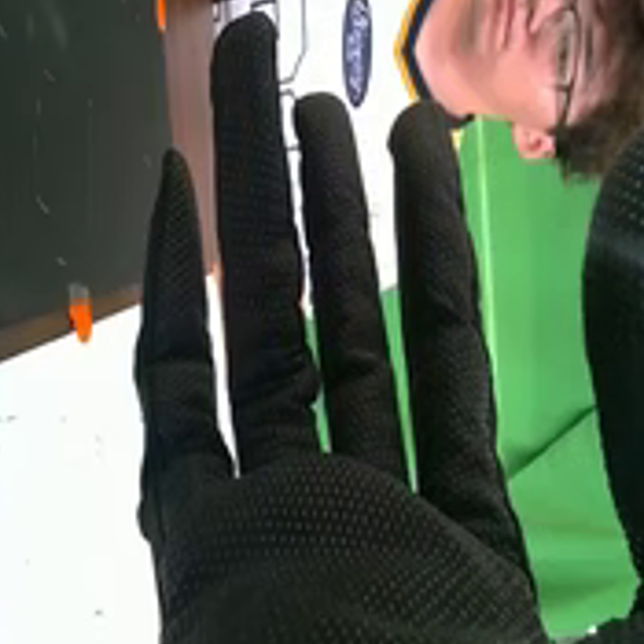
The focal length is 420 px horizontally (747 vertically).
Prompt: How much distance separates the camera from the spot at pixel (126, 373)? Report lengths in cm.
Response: about 23.7 cm

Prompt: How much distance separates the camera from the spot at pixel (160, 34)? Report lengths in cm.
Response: about 30.1 cm

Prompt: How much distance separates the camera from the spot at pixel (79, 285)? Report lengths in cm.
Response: about 20.6 cm

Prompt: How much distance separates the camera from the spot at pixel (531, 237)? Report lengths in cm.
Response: about 112.5 cm

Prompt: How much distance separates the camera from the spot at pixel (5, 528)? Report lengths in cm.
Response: about 16.2 cm

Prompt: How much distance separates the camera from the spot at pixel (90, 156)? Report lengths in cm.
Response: about 21.9 cm

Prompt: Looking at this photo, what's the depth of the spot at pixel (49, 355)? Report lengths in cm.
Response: about 18.6 cm

